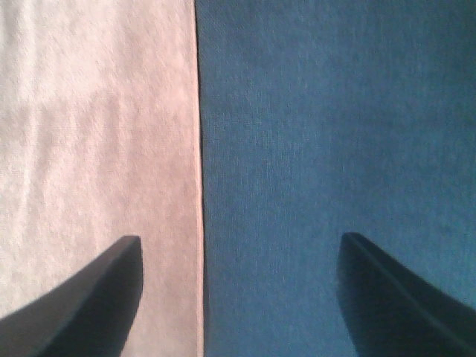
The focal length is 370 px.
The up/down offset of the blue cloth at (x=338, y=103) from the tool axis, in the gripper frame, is 0.021m up.
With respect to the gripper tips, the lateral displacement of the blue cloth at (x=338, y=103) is 0.071m to the right.
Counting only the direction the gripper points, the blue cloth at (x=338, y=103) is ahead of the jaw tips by 0.151m.
